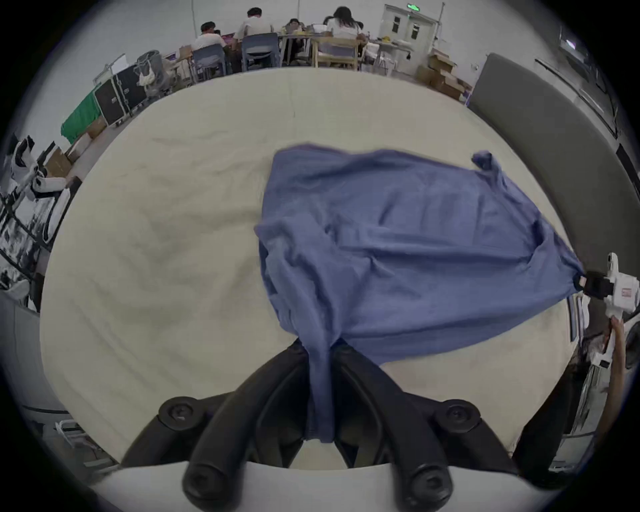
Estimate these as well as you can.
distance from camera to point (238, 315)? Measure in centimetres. Roughly 16.5 centimetres
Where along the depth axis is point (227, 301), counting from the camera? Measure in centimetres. Roughly 16.9 centimetres
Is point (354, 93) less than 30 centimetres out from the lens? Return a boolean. False
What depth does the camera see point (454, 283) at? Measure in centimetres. Roughly 19.3 centimetres
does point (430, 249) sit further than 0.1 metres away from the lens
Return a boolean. True
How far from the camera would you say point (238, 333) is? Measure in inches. Roughly 6.2 inches
